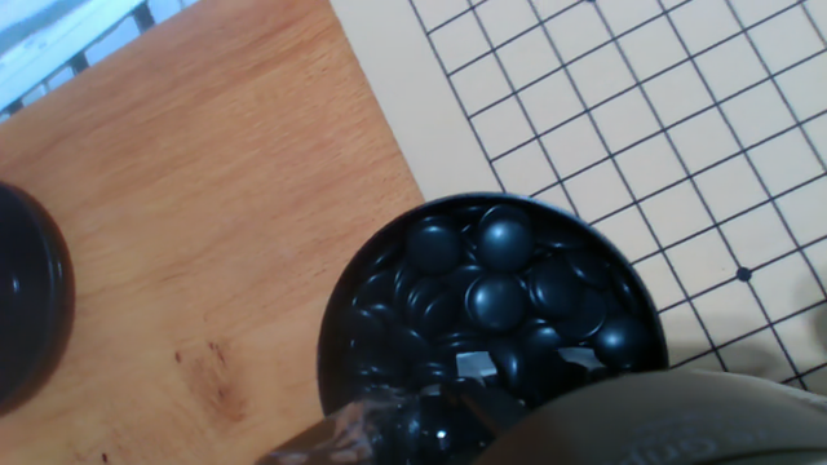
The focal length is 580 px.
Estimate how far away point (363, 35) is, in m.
0.282
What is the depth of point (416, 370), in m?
0.231
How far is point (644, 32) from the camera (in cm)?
25.5
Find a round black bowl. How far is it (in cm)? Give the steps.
Position in the image: (366, 323)
Endpoints: (327, 306), (647, 294)
Size in pixels = √((647 - 327)² + (306 - 294)²) = 320 px
Actual size ≈ 12.0 cm
Depth = focal length · actual size / size in pixels = 580 · 12.0 / 320 = 21.8 cm
